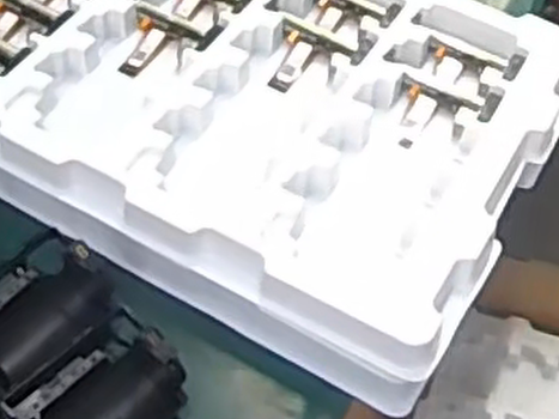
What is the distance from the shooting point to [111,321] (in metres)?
0.465

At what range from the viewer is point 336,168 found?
492mm

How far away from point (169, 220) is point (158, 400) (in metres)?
0.084

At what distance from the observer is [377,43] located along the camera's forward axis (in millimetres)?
535

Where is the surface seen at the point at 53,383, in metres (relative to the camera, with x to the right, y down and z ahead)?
(-0.103, 0.079, 0.436)

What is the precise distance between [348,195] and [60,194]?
14.8 cm

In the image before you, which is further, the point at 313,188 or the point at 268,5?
the point at 268,5

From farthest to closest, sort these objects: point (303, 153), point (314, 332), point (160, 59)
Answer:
point (160, 59), point (303, 153), point (314, 332)

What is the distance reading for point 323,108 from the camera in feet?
1.680

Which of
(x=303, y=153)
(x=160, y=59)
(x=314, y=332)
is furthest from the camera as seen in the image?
(x=160, y=59)

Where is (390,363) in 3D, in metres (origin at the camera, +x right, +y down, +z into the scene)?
(0.049, 0.068, 0.430)

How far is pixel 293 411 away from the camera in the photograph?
0.455 m

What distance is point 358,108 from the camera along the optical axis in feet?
1.670

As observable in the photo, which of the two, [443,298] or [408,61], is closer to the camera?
[443,298]

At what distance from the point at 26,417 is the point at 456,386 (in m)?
0.632

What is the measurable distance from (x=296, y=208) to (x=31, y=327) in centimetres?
13.9

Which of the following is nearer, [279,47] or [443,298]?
[443,298]

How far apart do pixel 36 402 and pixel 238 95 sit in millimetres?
202

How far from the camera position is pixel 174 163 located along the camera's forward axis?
49.2cm

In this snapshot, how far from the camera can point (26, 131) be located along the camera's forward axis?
484mm

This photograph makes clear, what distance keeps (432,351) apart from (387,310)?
26 mm

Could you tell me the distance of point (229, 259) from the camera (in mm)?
452

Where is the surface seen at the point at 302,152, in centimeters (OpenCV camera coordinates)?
(1.2, -2.9, 49.0)
